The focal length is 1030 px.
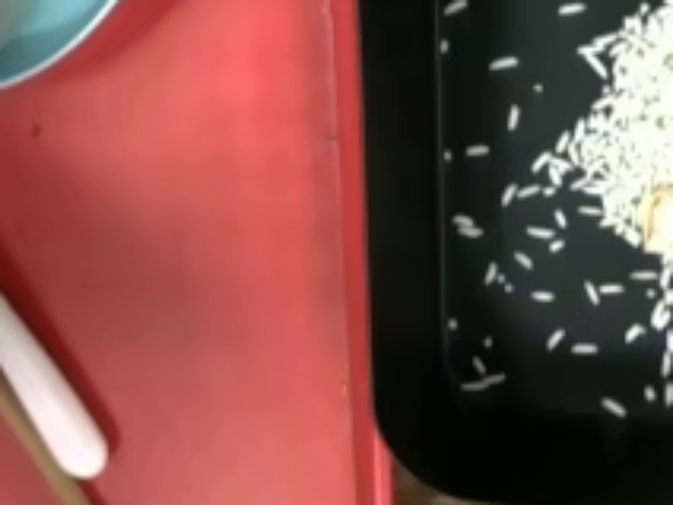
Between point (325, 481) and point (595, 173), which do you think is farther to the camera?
point (325, 481)

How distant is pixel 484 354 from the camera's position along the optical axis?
0.296m

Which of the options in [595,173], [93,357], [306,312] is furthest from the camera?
[93,357]

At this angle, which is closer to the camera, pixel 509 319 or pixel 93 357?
pixel 509 319

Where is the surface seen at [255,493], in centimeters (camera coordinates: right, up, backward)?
(-2.7, -7.7, -33.4)

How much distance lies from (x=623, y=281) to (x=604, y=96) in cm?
4.9

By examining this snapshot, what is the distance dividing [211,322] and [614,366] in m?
0.120

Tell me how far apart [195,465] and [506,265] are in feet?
0.409

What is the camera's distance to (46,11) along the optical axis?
29.8cm

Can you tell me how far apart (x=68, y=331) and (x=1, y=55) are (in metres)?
0.094

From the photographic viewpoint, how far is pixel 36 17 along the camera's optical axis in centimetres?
29.8

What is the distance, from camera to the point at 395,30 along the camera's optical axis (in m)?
0.255

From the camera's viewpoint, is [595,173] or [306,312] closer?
[595,173]

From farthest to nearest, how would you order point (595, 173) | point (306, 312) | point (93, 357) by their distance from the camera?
point (93, 357) → point (306, 312) → point (595, 173)

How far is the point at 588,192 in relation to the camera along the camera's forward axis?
0.896 ft

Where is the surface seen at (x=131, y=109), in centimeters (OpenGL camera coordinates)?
(-6.3, 4.4, -30.9)

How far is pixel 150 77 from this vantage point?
30.4 cm

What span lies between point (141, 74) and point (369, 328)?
0.108 m

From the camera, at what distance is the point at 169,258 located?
319 mm

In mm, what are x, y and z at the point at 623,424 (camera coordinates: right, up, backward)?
(77, -46, -288)

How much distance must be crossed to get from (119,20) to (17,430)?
14.8cm

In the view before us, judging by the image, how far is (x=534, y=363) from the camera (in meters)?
0.292

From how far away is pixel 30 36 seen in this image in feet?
0.983
